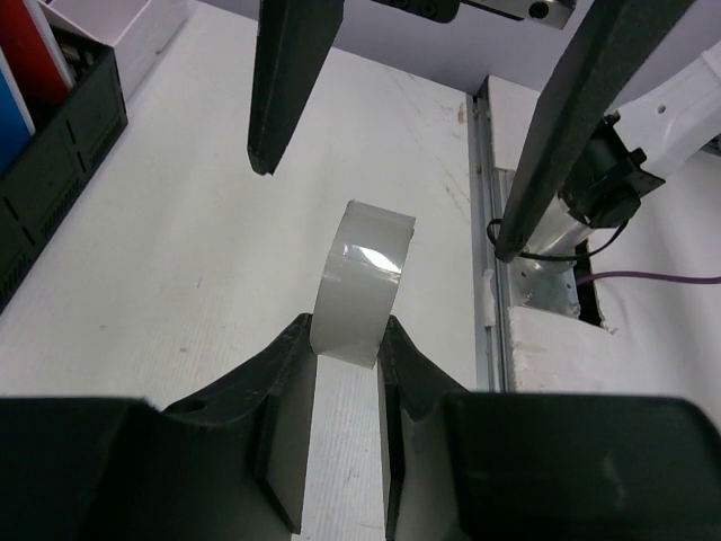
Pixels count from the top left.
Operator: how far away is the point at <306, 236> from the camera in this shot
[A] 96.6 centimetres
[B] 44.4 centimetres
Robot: B
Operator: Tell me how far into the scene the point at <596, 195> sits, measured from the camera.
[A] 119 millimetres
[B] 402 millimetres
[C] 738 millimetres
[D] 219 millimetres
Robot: B
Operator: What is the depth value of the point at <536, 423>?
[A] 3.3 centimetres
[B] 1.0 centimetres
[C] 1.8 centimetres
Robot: A
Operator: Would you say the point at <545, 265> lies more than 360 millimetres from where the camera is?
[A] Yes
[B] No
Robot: A
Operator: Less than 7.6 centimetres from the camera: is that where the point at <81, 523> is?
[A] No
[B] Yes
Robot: B
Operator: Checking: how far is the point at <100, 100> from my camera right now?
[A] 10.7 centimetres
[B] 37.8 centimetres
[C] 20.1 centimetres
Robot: B
